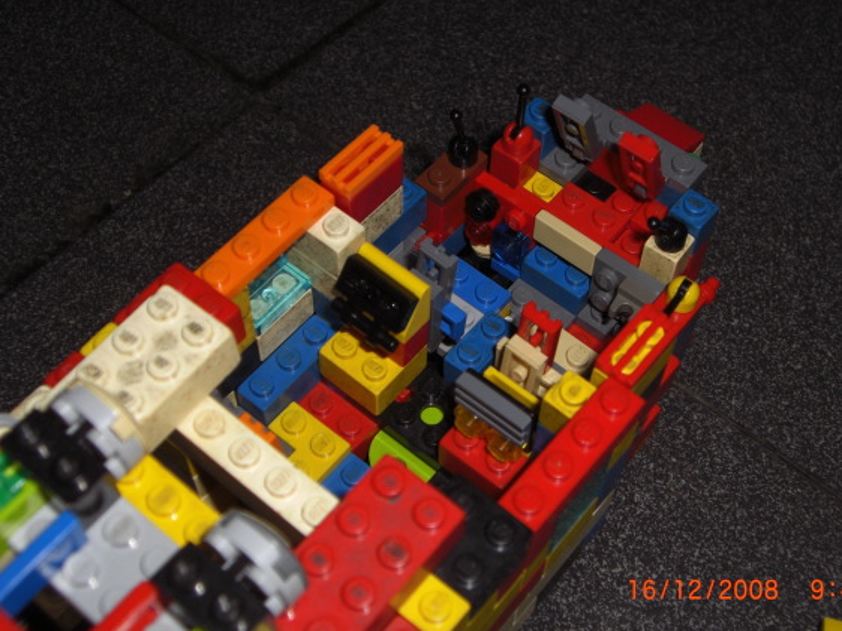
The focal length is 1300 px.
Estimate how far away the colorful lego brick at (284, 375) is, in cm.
27.1
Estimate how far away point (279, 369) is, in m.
0.267
